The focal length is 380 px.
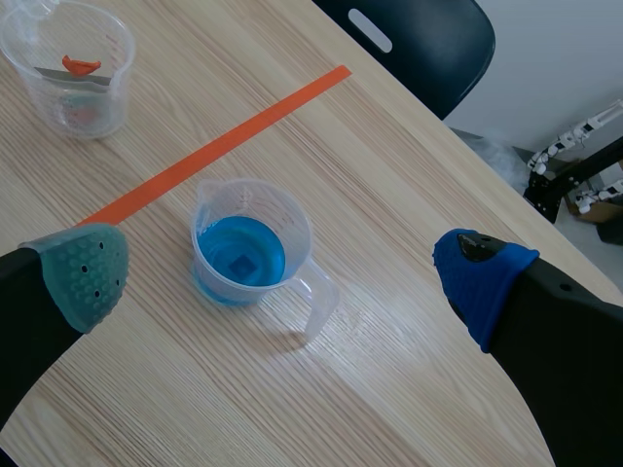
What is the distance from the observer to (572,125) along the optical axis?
5.153ft

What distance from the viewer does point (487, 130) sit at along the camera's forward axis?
5.300 feet

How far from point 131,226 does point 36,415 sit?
6.24 inches

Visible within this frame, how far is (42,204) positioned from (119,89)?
0.119 meters

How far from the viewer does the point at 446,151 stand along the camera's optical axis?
21.40 inches

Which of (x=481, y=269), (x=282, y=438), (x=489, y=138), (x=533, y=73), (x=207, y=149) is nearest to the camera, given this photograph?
(x=481, y=269)

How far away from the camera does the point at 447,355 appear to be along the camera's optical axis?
406 millimetres

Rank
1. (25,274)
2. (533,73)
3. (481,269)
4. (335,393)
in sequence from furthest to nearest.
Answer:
(533,73)
(335,393)
(481,269)
(25,274)

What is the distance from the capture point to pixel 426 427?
1.195ft

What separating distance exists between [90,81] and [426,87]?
532 millimetres

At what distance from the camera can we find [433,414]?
0.372 metres

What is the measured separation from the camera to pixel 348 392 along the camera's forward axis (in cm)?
35.1

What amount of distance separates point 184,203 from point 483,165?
1.398ft

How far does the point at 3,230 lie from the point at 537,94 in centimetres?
166.0

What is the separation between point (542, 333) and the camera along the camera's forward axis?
8.3cm

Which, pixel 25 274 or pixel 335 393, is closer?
pixel 25 274

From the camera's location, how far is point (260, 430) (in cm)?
31.2

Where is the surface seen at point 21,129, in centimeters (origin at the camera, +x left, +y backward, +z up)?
(26.9, -34.1, 9.2)

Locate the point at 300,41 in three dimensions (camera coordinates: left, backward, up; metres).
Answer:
(0.024, -0.529, 0.266)

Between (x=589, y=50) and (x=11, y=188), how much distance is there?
1.618 m

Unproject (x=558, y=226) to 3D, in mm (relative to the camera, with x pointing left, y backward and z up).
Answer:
(-1088, -1706, 24)

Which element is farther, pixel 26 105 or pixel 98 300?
pixel 26 105

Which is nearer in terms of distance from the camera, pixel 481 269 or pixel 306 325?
pixel 481 269
